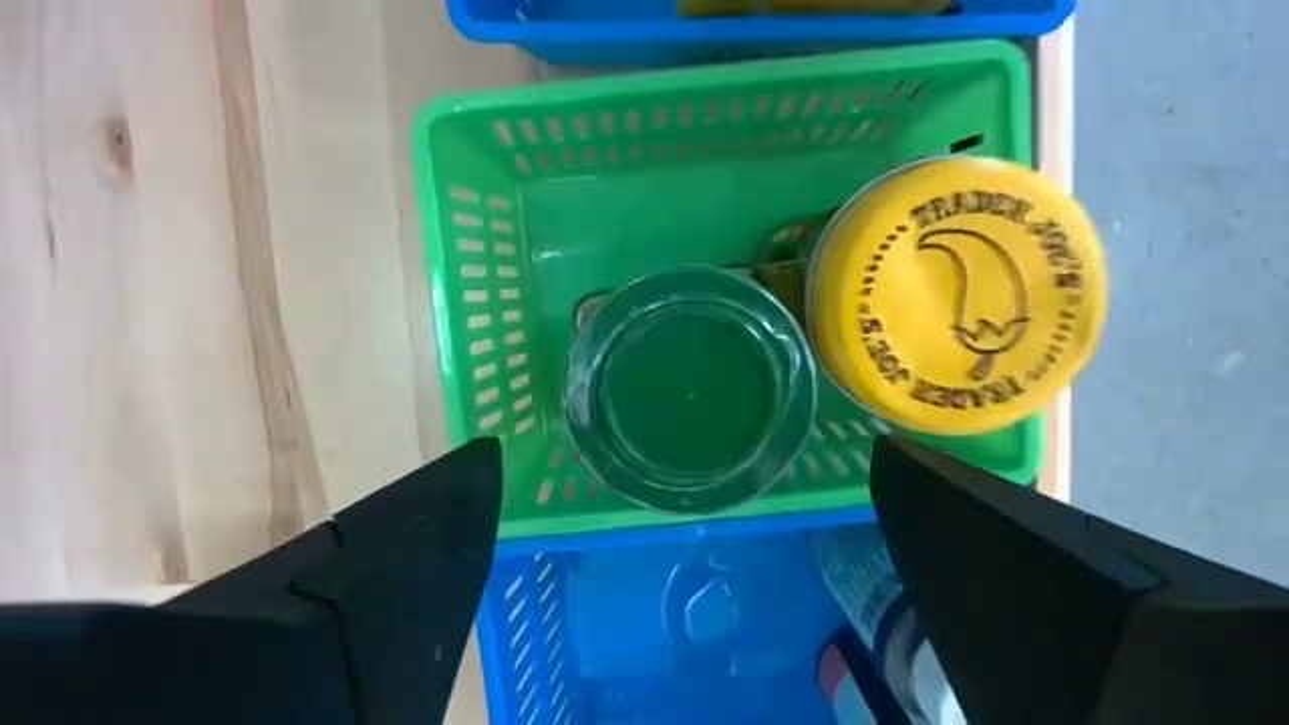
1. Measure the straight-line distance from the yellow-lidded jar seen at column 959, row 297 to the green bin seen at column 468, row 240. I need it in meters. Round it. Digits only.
0.12
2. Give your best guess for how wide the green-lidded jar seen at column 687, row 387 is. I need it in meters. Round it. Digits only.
0.04
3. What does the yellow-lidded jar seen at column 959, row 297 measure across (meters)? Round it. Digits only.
0.05
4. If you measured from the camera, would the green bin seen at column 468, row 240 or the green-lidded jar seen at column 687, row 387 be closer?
green-lidded jar
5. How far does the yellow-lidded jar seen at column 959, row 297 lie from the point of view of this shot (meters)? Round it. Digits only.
0.11
